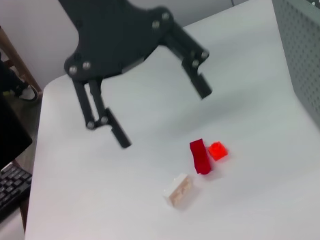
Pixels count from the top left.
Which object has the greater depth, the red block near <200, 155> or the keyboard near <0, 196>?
keyboard

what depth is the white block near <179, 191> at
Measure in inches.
16.0

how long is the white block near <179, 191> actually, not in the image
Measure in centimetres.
3.4

